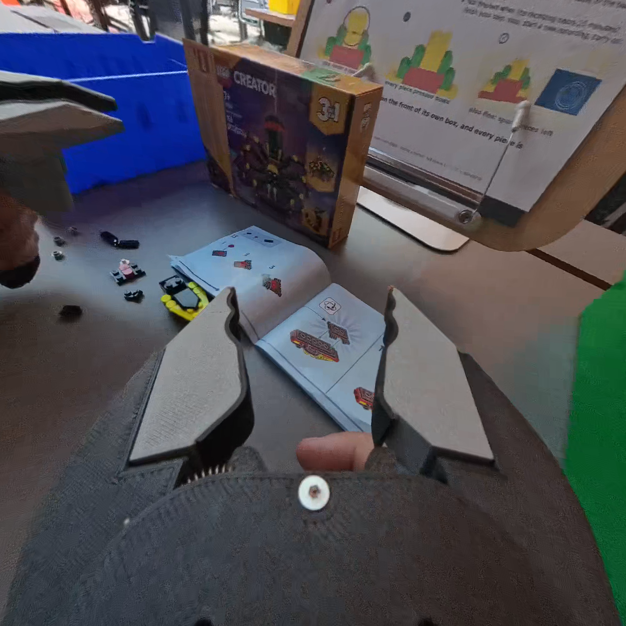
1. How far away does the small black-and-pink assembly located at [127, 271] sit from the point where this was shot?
About 23.8 centimeters.
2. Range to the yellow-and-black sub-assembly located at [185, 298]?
About 21.5 centimeters.
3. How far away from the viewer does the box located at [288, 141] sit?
About 24.4 centimeters.
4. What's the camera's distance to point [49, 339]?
About 19.7 centimeters.
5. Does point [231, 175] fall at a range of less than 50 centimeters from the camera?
Yes.
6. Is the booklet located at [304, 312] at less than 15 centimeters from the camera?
No.
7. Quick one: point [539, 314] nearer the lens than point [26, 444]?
No.
